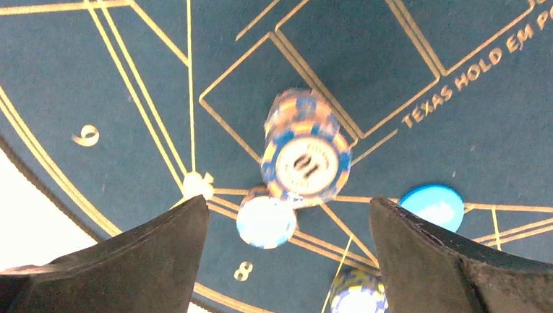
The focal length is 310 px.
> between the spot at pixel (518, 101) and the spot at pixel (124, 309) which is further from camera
spot at pixel (518, 101)
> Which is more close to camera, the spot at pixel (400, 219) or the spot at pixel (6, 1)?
spot at pixel (400, 219)
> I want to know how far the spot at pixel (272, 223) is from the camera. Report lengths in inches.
8.3
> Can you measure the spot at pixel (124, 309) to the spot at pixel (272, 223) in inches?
5.5
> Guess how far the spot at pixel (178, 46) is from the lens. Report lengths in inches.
7.4
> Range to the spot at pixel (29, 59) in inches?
7.5
